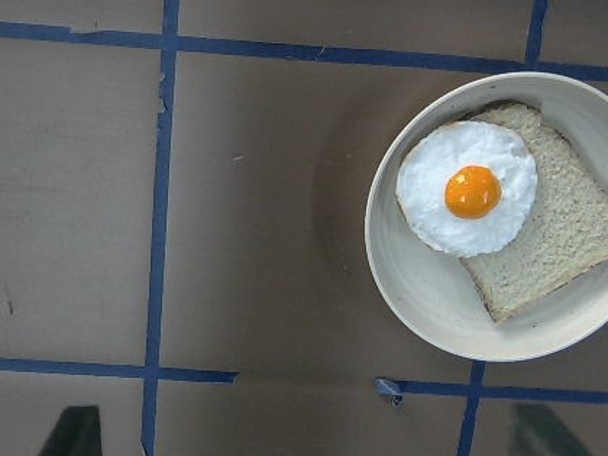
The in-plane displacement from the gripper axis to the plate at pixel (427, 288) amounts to 115 millimetres to the right and 52 millimetres down.
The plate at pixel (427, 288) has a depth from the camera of 475 millimetres.
